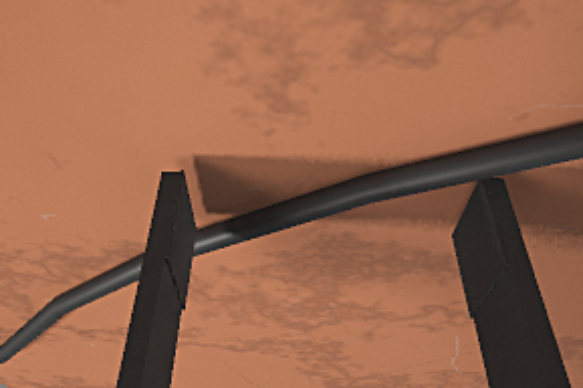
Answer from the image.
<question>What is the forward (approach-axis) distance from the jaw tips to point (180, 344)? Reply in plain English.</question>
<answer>Something like 7 millimetres.</answer>
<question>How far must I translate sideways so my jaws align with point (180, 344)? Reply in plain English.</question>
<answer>Close to 49 millimetres to the left.</answer>
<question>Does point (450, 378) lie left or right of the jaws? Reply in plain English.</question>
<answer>Right, judging by the image.</answer>
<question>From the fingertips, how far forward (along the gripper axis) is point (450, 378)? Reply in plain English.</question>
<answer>Roughly 5 millimetres ahead of the tips.</answer>
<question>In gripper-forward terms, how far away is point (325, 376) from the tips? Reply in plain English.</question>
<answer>6 millimetres or so.</answer>
